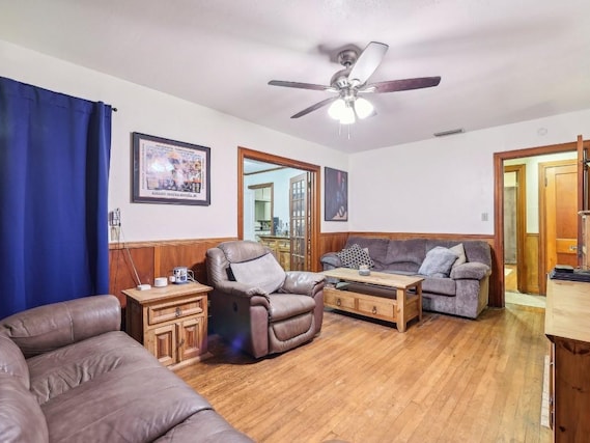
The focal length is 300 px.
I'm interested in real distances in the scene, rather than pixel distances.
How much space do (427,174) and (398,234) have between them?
106cm

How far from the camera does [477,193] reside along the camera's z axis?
422 cm

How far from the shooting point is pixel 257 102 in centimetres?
309

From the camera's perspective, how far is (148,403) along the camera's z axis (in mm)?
1181

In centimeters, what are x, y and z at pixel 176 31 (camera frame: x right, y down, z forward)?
(-79, -126, 196)

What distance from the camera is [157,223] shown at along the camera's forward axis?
112 inches

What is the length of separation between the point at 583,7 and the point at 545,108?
6.46 ft

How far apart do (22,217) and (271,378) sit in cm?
208

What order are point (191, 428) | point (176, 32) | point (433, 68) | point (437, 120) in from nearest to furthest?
point (191, 428)
point (176, 32)
point (433, 68)
point (437, 120)

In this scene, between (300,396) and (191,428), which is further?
(300,396)

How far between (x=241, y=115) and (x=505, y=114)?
3134 millimetres

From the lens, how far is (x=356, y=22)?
6.11 feet

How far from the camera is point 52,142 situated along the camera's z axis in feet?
7.12

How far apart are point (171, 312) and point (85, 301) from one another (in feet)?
2.04

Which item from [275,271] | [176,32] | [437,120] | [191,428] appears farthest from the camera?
[437,120]

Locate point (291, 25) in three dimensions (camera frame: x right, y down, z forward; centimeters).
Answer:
(-2, -125, 189)

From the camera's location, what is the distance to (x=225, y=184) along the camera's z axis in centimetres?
346

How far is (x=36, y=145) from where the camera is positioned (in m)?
2.11

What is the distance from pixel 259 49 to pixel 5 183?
1952 millimetres

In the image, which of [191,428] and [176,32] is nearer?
[191,428]

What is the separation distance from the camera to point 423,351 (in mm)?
2722

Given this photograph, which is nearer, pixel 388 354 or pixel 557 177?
pixel 388 354

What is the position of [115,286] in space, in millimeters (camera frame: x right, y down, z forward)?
(-1573, 572, 2579)
